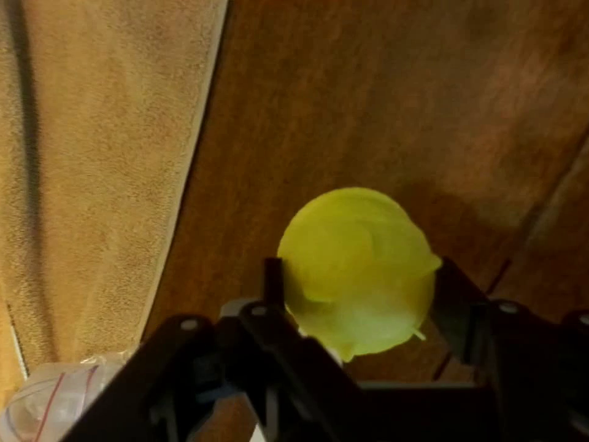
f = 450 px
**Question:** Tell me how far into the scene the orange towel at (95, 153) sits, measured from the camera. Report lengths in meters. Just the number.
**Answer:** 0.311

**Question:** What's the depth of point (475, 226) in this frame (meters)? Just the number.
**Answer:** 0.200

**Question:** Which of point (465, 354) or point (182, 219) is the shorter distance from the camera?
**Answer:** point (465, 354)

